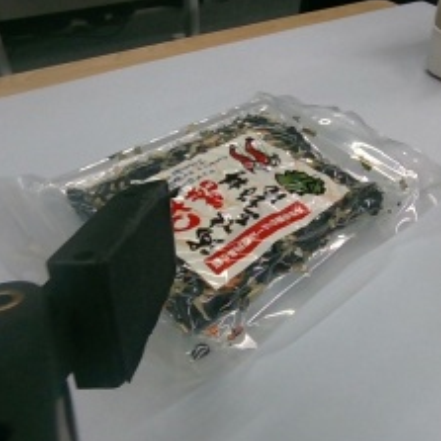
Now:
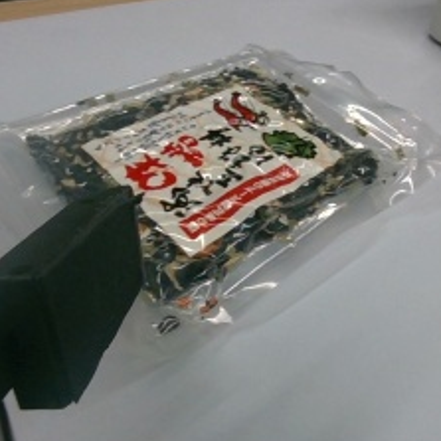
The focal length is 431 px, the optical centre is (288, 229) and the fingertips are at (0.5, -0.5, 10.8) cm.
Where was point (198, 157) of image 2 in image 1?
[218, 199]
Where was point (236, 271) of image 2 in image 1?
[257, 301]
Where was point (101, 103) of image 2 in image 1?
[130, 156]
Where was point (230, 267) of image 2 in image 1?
[252, 298]
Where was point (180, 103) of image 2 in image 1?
[200, 151]
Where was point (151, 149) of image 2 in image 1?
[176, 194]
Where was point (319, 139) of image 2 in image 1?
[327, 176]
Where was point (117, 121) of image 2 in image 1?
[144, 171]
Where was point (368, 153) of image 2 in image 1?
[373, 186]
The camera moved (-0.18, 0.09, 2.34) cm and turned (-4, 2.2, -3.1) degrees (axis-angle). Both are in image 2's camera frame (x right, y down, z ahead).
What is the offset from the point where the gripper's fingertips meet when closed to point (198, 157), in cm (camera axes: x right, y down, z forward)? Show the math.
In image 1: (218, 199)
Lens distortion: small
Corrected for the turn = (218, 199) rotated by (4, -2.2, 3.1) degrees = (203, 164)
Shift in y = 164 - 157 = 7 px, too small to triangulate
Estimated depth ≈ 24.8 cm
Right of the camera = (x - centre x) * depth / focal length = (198 - 288) * 24.8 / 431 = -5.2 cm
Down from the camera = (y - centre y) * depth / focal length = (157 - 229) * 24.8 / 431 = -4.1 cm
Offset = (right, down, depth) - fingertips = (-5.2, -4.1, 24.8) - (0.5, -0.5, 10.8) = (-5.7, -3.6, 14.0) cm
Is that point where the fingertips would close? no
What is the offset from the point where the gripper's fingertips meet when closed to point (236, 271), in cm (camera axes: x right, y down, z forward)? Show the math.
In image 1: (257, 301)
Lens distortion: small
Corrected for the turn = (257, 301) rotated by (4, -2.2, 3.1) degrees = (238, 268)
Shift in y = 268 - 271 = -3 px, too small to triangulate
Estimated depth ≈ 20.7 cm
Right of the camera = (x - centre x) * depth / focal length = (236 - 288) * 20.7 / 431 = -2.5 cm
Down from the camera = (y - centre y) * depth / focal length = (271 - 229) * 20.7 / 431 = 2.0 cm
Offset = (right, down, depth) - fingertips = (-2.5, 2.0, 20.7) - (0.5, -0.5, 10.8) = (-3.0, 2.5, 9.9) cm
Is that point where the fingertips would close? no
